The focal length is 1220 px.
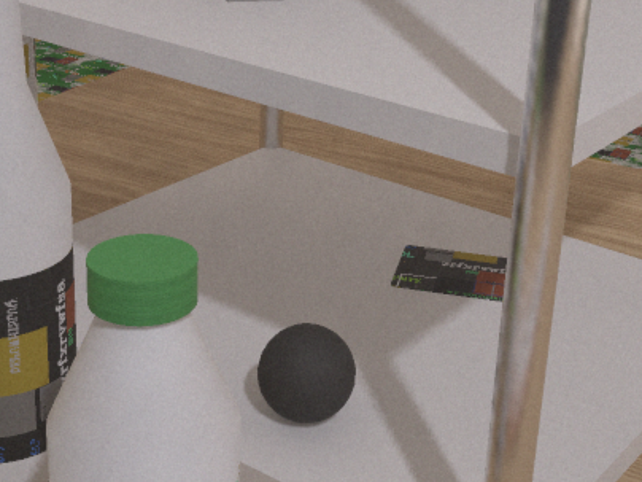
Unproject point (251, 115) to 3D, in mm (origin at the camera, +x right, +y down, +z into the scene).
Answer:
(-54, -98, 951)

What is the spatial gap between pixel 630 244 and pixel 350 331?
0.232 metres

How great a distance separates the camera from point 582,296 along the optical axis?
2.171 ft

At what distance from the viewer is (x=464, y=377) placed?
22.86 inches

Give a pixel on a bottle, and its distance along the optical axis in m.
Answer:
[143,458], 0.330 m

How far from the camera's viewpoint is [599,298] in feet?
2.168

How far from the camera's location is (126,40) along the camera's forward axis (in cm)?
47.7

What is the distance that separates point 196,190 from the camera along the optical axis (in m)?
0.774

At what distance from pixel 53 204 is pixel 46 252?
0.017 metres

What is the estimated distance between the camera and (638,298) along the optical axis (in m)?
0.663

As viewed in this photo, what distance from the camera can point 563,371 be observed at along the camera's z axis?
59.0 cm

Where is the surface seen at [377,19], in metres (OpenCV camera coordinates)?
(0.024, -0.092, 0.507)

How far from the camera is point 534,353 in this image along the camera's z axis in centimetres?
40.0
